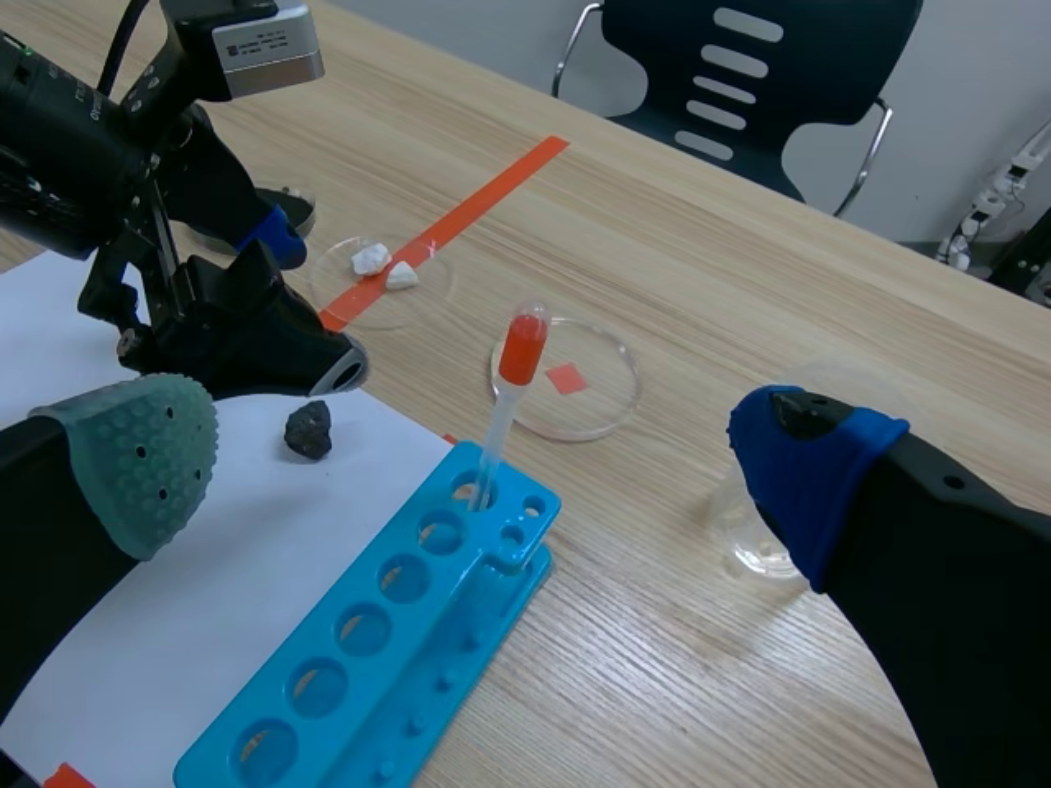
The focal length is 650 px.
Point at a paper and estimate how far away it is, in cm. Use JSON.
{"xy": [137, 682], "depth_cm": 26.0}
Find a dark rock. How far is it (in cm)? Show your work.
Location: (307, 426)
Edges: (284, 430), (329, 430)
Span in the image = 329 - 284 = 45 px
True span ~ 2.2 cm
Distance from the camera = focal length * true span / span in the image = 650 * 2.2 / 45 = 31.8 cm
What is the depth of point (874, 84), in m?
0.873
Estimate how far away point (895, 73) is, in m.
1.172
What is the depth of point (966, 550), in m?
0.069
